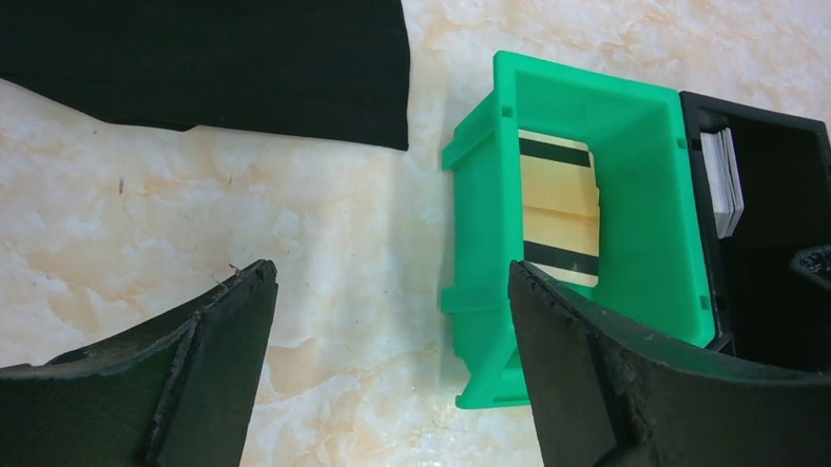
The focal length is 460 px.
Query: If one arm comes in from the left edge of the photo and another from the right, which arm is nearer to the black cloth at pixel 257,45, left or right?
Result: left
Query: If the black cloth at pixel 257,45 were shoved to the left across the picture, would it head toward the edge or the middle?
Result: the edge
